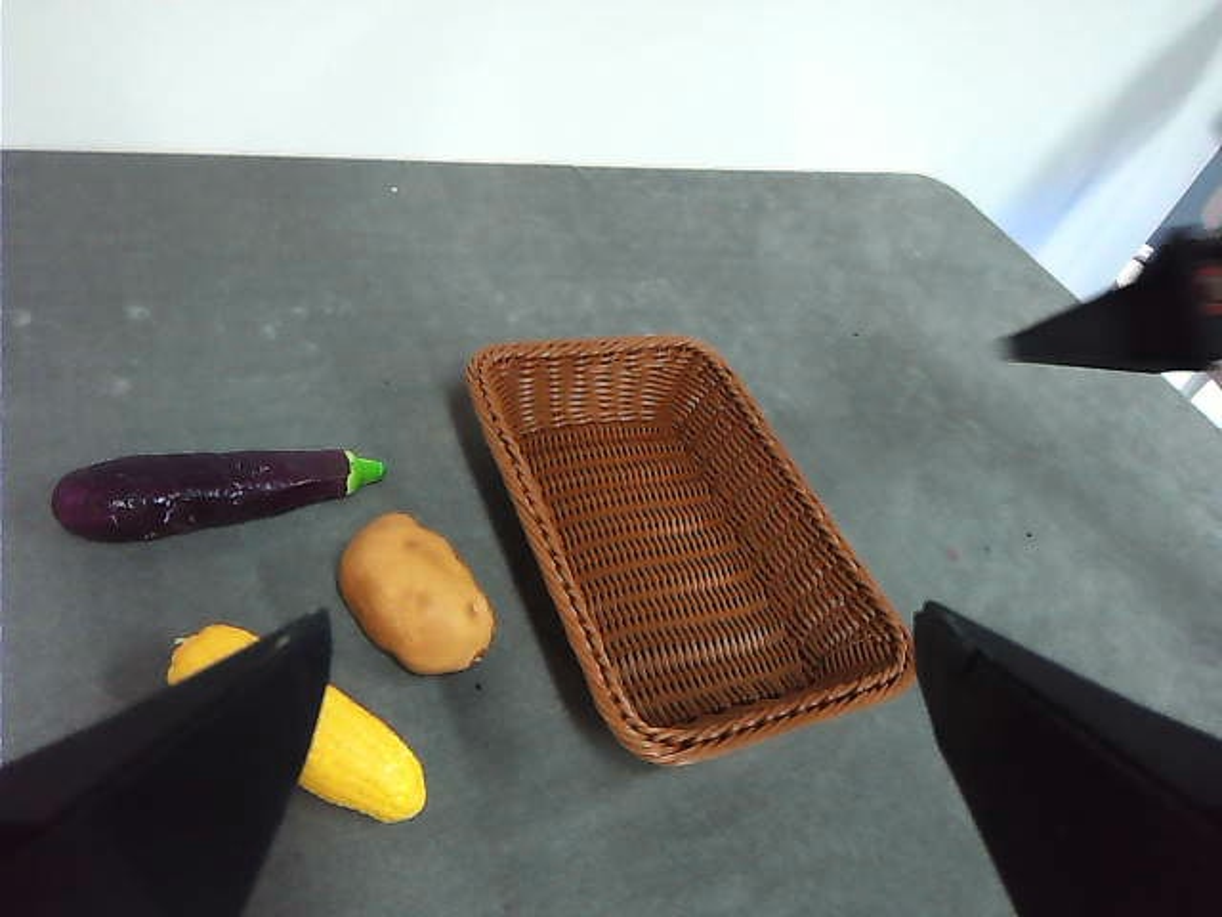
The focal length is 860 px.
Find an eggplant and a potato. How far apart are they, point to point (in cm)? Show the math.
Eggplant: pixel (134, 497), depth ≈ 45.0 cm
Potato: pixel (413, 597), depth ≈ 43.4 cm
Offset in the image plane ≈ 15.5 cm
Depth offset = 45.0 - 43.4 = 1.6 cm
Straight-line distance = √(offset in the image plane² + depth offset²) = √(15.5² + 1.6²) = 15.6 cm
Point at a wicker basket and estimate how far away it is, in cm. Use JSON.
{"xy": [728, 625], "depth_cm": 53.9}
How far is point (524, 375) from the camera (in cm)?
57.9
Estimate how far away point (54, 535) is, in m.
0.458
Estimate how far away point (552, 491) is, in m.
0.572
